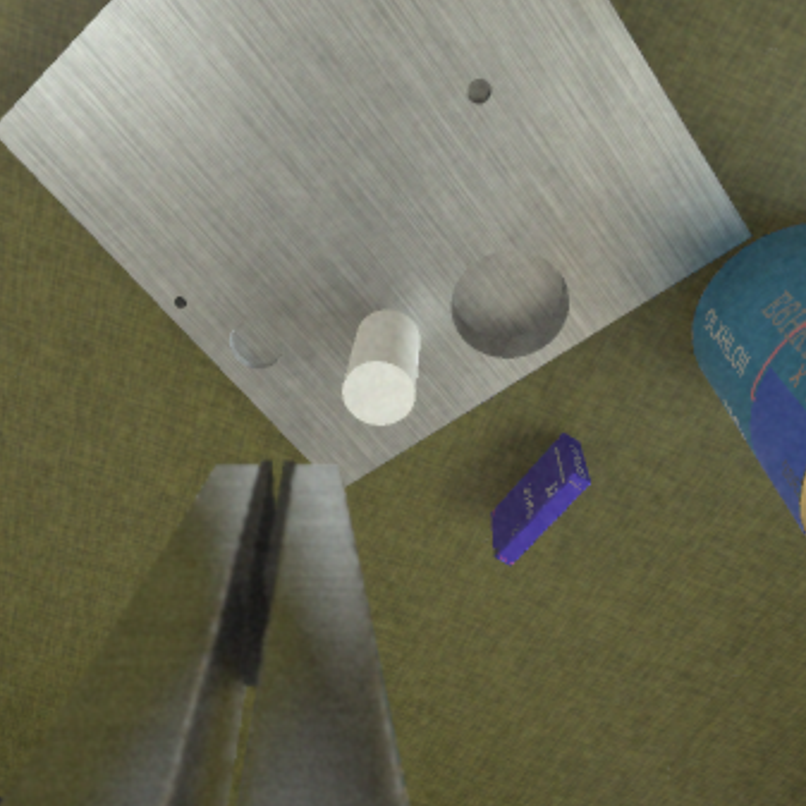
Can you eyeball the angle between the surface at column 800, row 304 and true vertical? 0 degrees
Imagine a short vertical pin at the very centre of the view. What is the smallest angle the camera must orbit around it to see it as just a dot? 30 degrees
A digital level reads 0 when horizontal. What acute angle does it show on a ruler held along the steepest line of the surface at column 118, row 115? 0 degrees
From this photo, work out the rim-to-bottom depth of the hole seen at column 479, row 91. 1 cm
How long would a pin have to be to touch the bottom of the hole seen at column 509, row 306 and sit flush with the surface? 2 cm
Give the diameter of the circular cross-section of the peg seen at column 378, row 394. 2 cm
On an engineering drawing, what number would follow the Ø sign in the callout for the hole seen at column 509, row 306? 4 cm
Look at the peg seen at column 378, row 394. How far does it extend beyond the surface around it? 4 cm
